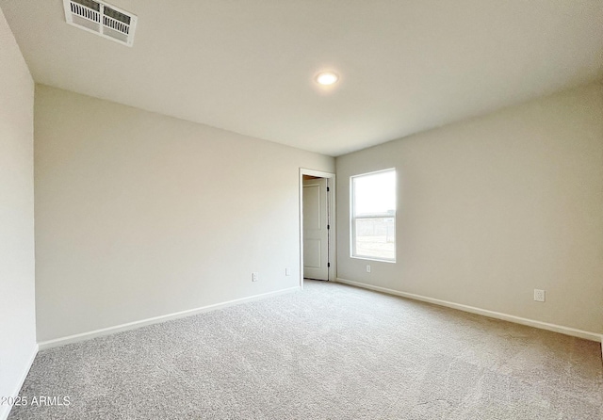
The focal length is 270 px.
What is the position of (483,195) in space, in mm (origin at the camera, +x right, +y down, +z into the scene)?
(2233, -179, 3254)

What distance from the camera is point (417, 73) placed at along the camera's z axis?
2.34 metres

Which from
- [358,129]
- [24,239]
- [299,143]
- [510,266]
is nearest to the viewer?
[24,239]

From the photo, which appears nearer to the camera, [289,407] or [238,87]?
[289,407]

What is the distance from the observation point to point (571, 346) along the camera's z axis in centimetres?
242

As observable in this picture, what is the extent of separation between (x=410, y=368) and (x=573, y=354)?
1.48 metres

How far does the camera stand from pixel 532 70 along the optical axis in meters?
2.30

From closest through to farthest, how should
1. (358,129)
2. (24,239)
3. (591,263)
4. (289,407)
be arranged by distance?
1. (289,407)
2. (24,239)
3. (591,263)
4. (358,129)

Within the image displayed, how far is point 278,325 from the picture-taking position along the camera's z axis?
3008 millimetres

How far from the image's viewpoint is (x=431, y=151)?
3766mm

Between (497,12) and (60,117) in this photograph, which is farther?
(60,117)

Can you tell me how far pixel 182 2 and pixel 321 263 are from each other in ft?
14.9

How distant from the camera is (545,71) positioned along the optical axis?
7.60 ft

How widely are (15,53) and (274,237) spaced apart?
3258 millimetres

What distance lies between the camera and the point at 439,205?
3.68 m

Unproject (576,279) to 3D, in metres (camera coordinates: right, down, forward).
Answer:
(2.72, 0.69, 2.63)

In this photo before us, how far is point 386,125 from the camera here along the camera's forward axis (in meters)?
3.59

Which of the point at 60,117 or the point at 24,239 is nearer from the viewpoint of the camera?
the point at 24,239

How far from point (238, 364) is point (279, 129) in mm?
2863

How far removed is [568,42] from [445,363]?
8.54ft

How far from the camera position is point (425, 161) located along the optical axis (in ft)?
12.6

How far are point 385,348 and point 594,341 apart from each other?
1.99 m

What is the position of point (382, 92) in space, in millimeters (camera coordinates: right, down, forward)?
(820, -1181, 2674)
